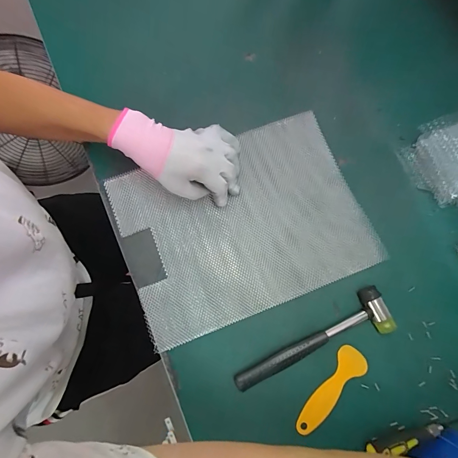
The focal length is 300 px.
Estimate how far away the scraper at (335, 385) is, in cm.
38.3
